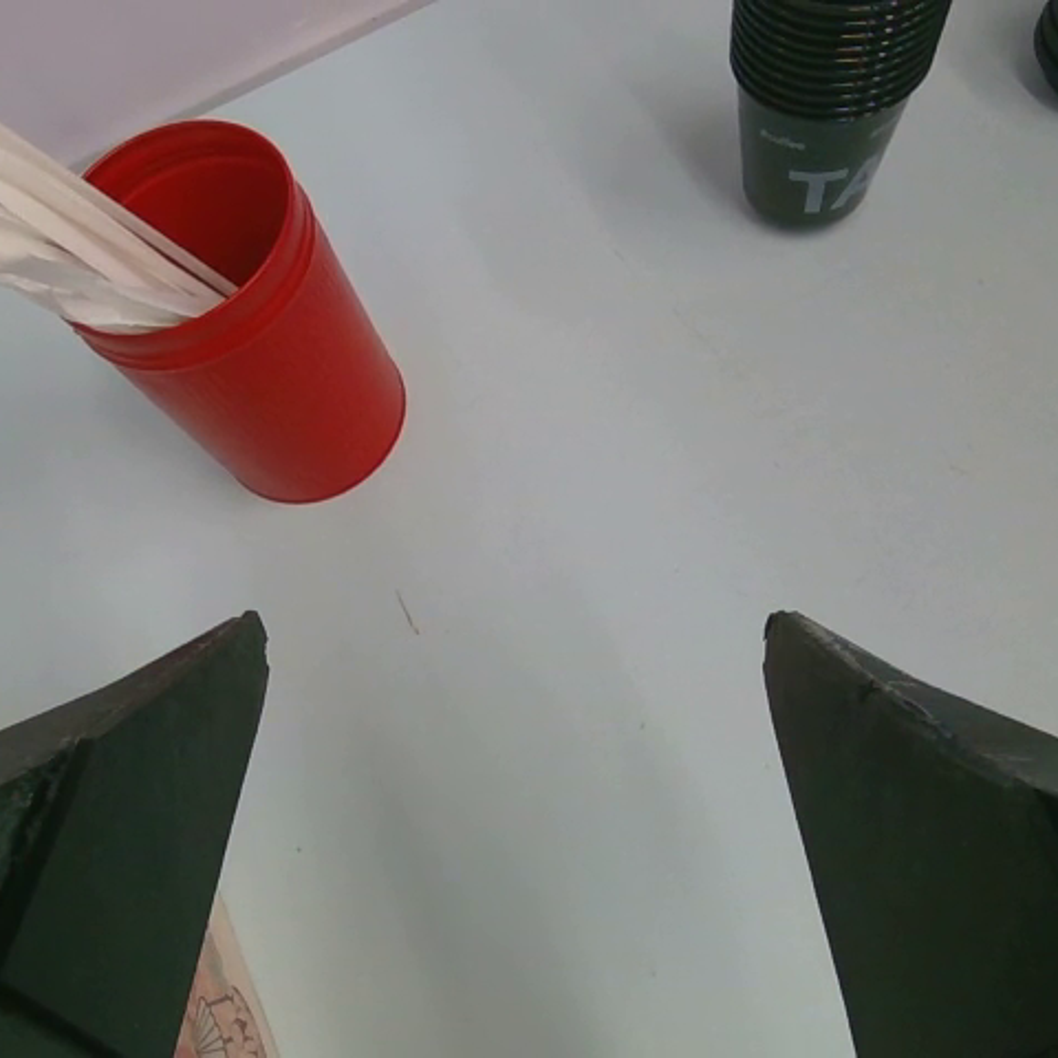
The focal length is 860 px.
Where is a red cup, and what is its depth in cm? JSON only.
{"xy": [281, 380], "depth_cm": 35.9}
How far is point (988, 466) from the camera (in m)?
0.403
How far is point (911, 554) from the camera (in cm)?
39.4
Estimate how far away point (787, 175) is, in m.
0.421
